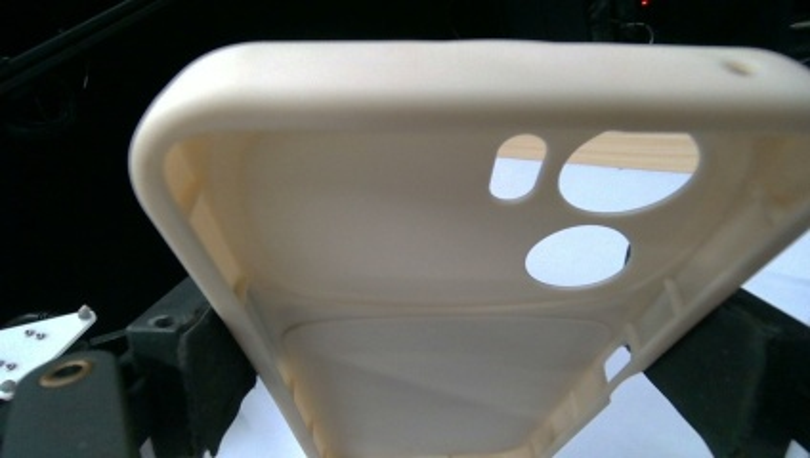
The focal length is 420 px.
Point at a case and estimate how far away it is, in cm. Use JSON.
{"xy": [400, 287], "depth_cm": 7.3}
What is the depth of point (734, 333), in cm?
6.7
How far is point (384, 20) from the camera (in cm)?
110.5
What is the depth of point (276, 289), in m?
0.07
